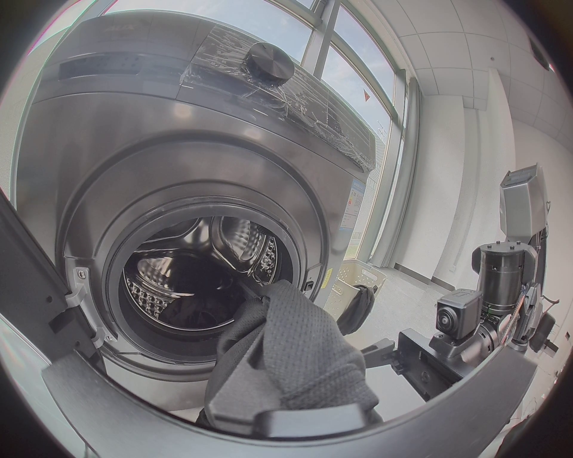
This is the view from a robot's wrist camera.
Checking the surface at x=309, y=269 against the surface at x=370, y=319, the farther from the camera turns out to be the surface at x=370, y=319.
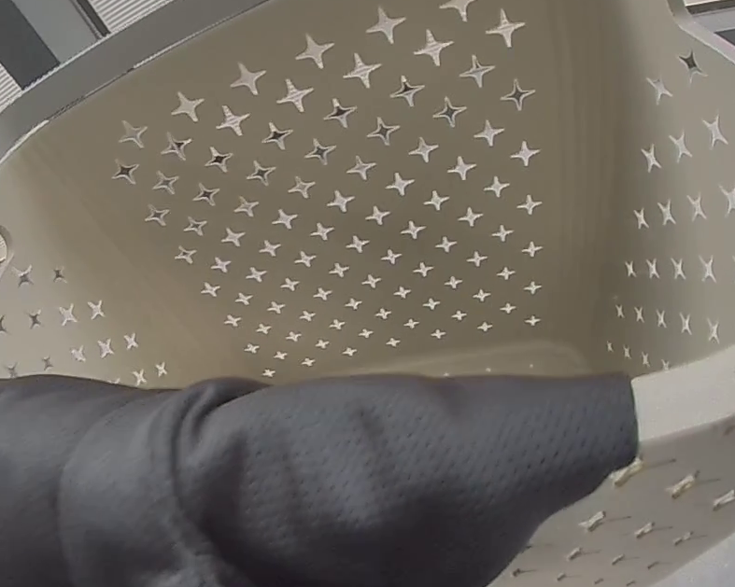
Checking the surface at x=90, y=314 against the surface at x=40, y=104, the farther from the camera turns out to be the surface at x=90, y=314.
